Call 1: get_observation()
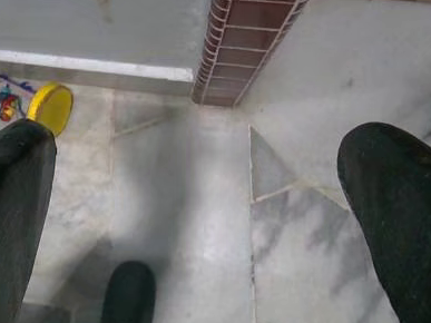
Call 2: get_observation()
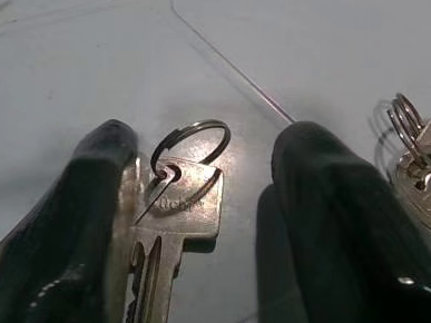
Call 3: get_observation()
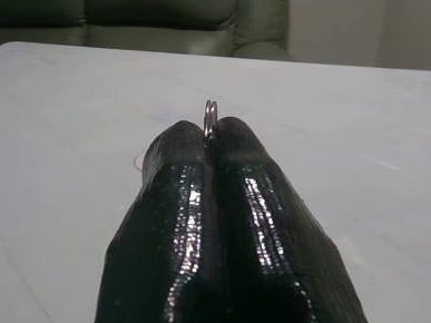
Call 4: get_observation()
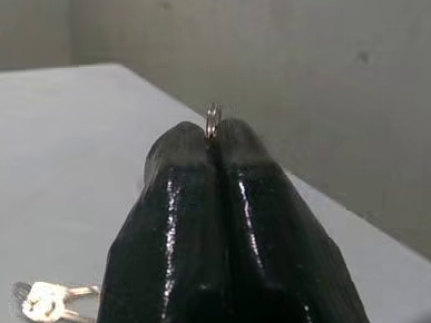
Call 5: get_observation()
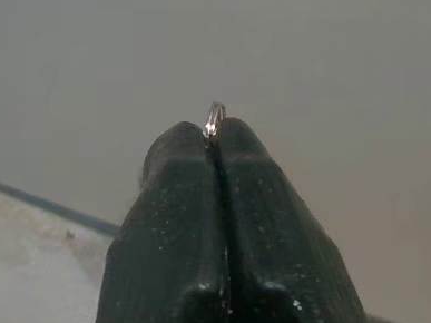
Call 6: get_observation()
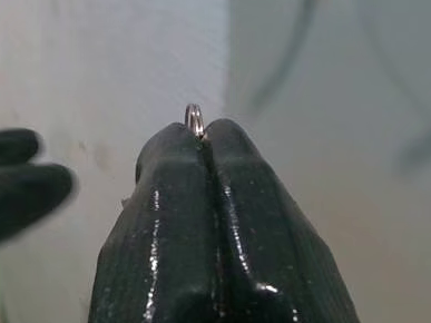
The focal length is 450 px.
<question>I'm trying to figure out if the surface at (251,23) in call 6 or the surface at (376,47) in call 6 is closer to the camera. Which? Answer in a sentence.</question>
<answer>Between the surface at (251,23) in call 6 and the surface at (376,47) in call 6, the one closer to the camera is the surface at (376,47) in call 6.</answer>
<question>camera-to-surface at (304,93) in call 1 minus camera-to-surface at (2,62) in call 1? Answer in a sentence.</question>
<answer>Seen from the camera, the surface at (304,93) in call 1 lies further off than the surface at (2,62) in call 1 by about 0.11 m.</answer>
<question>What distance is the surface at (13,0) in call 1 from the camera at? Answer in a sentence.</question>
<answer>The z-distance from the camera to the surface at (13,0) in call 1 is 0.41 m.</answer>
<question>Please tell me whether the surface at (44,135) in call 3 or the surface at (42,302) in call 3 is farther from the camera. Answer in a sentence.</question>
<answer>Of the surface at (44,135) in call 3 and the surface at (42,302) in call 3, the one farther from the camera is the surface at (44,135) in call 3.</answer>
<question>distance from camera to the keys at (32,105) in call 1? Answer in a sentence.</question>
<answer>The picture puts the keys at (32,105) in call 1 at a depth of 0.58 m.</answer>
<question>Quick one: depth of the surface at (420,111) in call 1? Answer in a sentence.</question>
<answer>The z-distance from the camera to the surface at (420,111) in call 1 is 0.72 m.</answer>
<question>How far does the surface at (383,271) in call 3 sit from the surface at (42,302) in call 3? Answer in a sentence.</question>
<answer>The Euclidean distance from the surface at (42,302) in call 3 to the surface at (383,271) in call 3 measures 0.21 m.</answer>
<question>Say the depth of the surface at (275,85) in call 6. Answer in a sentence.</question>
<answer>The distance from the camera to the surface at (275,85) in call 6 comes out to 0.17 m.</answer>
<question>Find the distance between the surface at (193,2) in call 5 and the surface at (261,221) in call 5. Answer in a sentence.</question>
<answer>A straight line from the surface at (193,2) in call 5 to the surface at (261,221) in call 5 would be 0.10 m long.</answer>
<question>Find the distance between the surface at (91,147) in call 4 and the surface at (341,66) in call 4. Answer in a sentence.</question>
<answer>The surface at (91,147) in call 4 and the surface at (341,66) in call 4 sit about 0.35 m from each other.</answer>
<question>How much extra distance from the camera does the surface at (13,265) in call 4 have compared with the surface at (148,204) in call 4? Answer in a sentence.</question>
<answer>The surface at (13,265) in call 4 is farther from the camera than the surface at (148,204) in call 4 by 0.25 m.</answer>
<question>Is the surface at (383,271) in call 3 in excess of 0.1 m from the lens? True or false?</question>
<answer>True.</answer>
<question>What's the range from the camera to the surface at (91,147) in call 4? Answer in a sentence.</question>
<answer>The surface at (91,147) in call 4 is at a depth of 0.50 m.</answer>
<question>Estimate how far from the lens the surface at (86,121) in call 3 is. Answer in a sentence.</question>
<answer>Measured from the camera, the surface at (86,121) in call 3 is 0.49 m away.</answer>
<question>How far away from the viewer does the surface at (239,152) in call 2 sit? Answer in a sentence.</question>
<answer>The depth at the surface at (239,152) in call 2 is 0.12 m.</answer>
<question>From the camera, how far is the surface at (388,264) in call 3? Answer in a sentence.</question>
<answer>From where the picture was taken, the surface at (388,264) in call 3 is about 0.31 m away.</answer>
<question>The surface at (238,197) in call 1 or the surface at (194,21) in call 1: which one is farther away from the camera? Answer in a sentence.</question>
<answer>Of the surface at (238,197) in call 1 and the surface at (194,21) in call 1, the camera is farther from the surface at (238,197) in call 1.</answer>
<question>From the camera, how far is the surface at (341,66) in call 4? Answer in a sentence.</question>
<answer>From the look of it, the surface at (341,66) in call 4 is 0.63 m from the camera.</answer>
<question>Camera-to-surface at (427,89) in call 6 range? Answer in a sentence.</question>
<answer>The range from the camera to the surface at (427,89) in call 6 is 0.12 m.</answer>
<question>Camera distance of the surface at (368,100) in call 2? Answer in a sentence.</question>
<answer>The surface at (368,100) in call 2 appears at a camera distance of 0.13 m.</answer>
